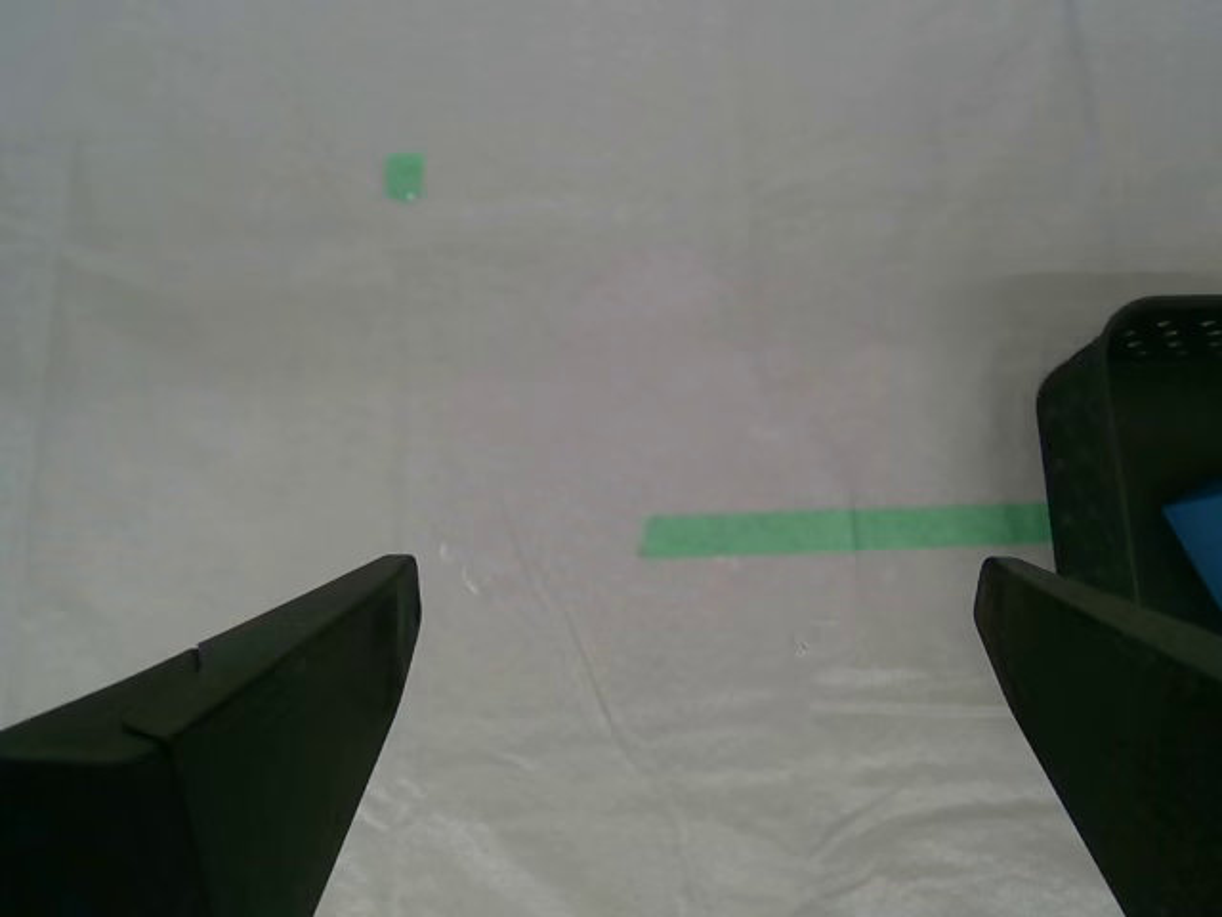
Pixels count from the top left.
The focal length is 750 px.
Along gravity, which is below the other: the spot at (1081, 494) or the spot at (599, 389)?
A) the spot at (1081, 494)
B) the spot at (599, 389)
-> B
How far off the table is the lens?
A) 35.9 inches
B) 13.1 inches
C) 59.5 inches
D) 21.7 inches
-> B
